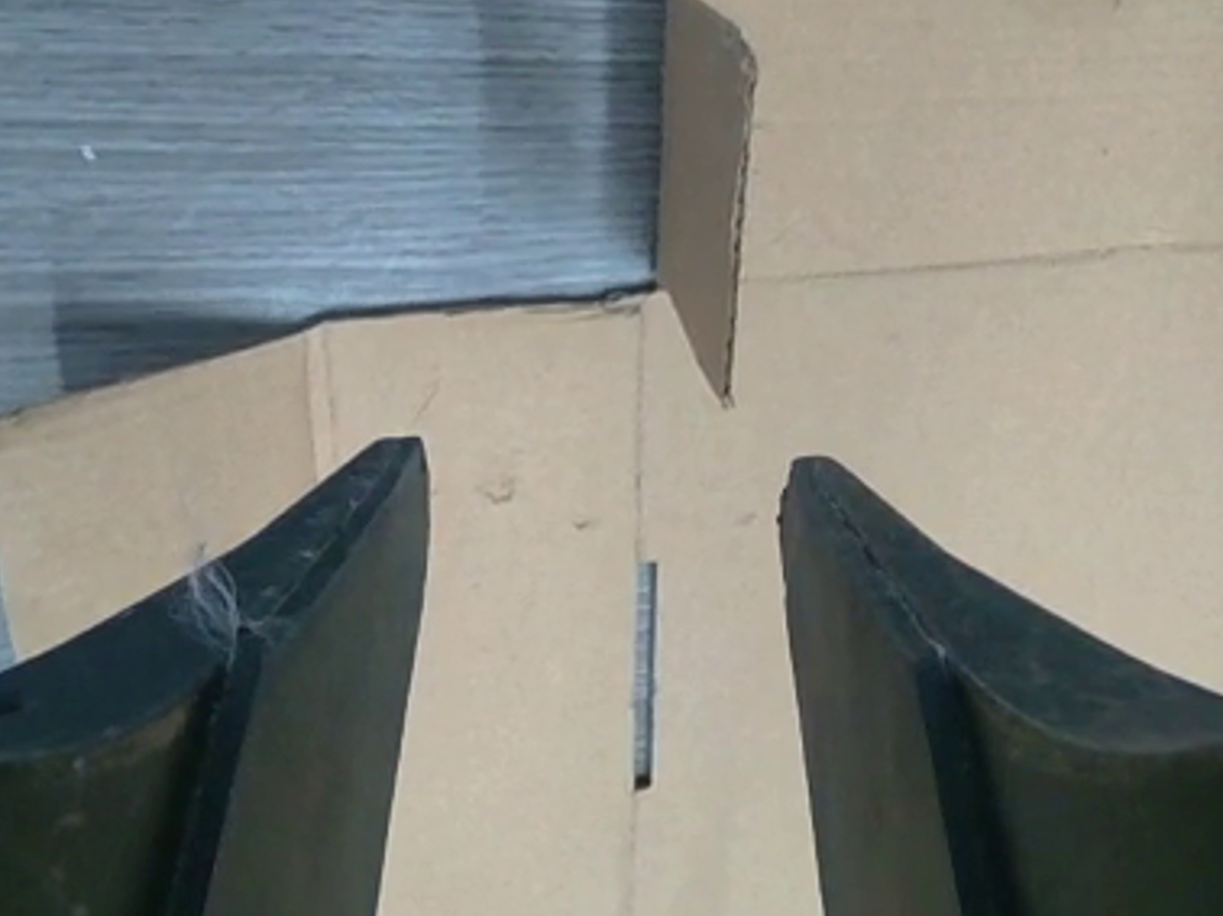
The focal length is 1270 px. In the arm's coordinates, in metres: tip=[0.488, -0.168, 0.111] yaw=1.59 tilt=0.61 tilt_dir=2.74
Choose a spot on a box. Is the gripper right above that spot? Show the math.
Box: at (1214, 292)
Spot straight below the gripper: (459, 243)
Error right in the image ≈ 0.170 m
Error up in the image ≈ -0.022 m
Image right, in the arm's axes = (cos(yaw), sin(yaw)) = (cos(1.59), sin(1.59)) = (-0.019, 1.000)
Image up, in the arm's axes = (-sin(yaw), cos(yaw)) = (-1.000, -0.019)
Move = error right × image right + error up × image up = 0.170 × (-0.019, 1.000) + (-0.022) × (-1.000, -0.019) = (0.019, 0.170) m
Goal = tip + move = (0.488, -0.168) + (0.019, 0.170) = (0.507, 0.002) m
Distance to move = √(0.019² + 0.170²) = 0.171 m
Lined up (within 0.02 m)? 0.171 ≥ 0.02, so no
